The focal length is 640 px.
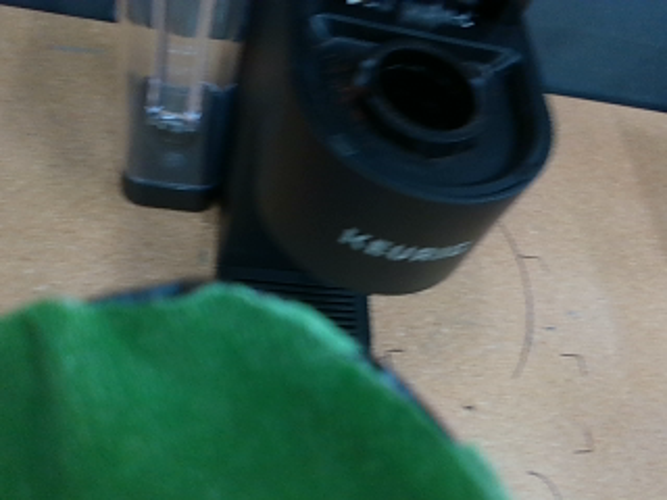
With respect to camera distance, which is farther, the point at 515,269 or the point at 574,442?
the point at 515,269

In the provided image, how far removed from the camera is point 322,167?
247 mm

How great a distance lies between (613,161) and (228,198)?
1.525 feet

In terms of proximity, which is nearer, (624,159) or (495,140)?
(495,140)

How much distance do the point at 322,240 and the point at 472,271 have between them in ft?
1.068

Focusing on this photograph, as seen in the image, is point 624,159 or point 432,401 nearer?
point 432,401

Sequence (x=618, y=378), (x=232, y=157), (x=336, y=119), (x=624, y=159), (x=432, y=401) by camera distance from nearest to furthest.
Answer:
1. (x=336, y=119)
2. (x=232, y=157)
3. (x=432, y=401)
4. (x=618, y=378)
5. (x=624, y=159)

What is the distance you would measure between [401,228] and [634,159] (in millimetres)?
570

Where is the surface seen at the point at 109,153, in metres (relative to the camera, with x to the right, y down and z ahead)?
(-0.195, -0.080, 0.533)

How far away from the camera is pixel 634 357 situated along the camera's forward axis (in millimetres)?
574

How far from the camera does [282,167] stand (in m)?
0.270

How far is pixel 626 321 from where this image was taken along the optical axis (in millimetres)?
593

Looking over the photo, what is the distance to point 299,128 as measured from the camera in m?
0.248

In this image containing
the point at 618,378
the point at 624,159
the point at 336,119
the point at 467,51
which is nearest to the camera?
the point at 336,119

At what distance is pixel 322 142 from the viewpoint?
240 mm

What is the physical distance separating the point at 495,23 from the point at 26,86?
1.374ft

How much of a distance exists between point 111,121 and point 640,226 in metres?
0.529

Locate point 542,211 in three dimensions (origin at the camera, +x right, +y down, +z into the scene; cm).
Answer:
(19.9, -3.8, 64.1)

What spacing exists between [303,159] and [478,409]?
1.055ft

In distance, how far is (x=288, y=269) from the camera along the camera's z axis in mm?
486

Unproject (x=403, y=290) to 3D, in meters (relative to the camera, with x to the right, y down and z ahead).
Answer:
(0.028, 0.019, 0.297)

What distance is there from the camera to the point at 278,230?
0.293 meters

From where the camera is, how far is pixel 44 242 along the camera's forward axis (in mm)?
477
